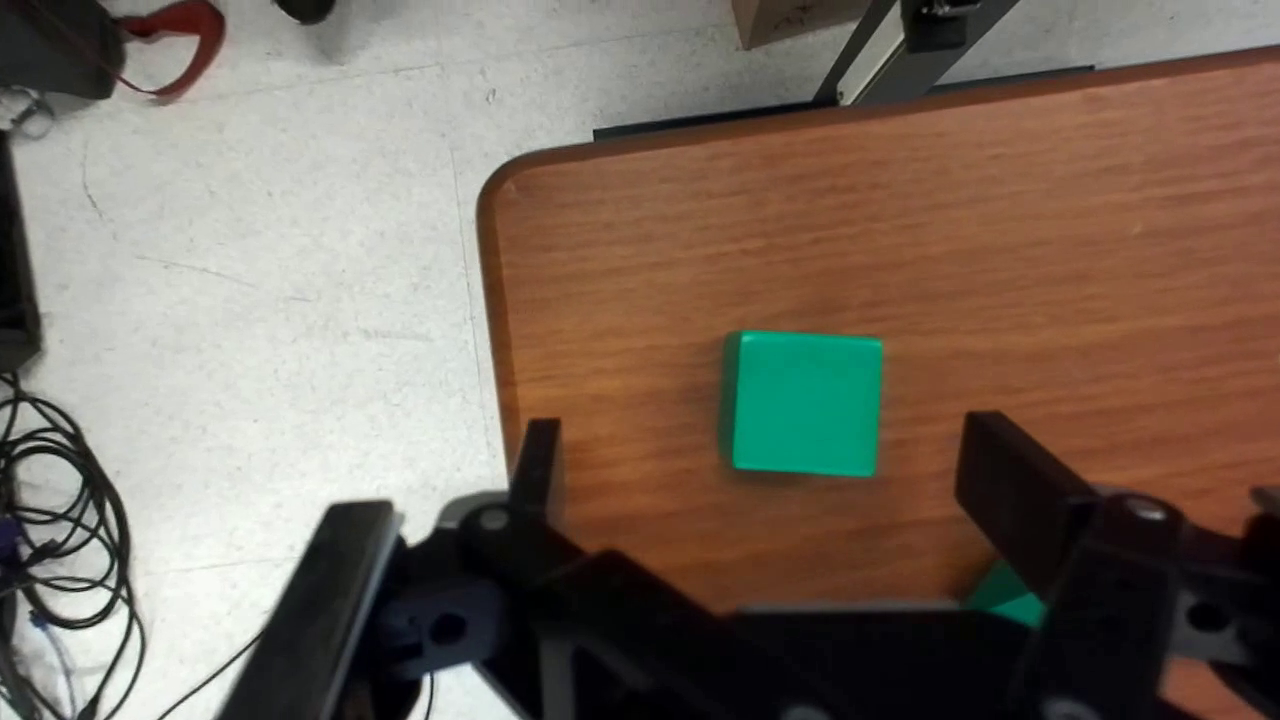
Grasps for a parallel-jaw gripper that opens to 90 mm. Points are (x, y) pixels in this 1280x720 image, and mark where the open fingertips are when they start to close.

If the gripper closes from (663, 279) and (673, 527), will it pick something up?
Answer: No

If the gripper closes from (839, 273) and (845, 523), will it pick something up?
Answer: Yes

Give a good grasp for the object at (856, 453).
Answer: [[683, 394], [900, 402]]

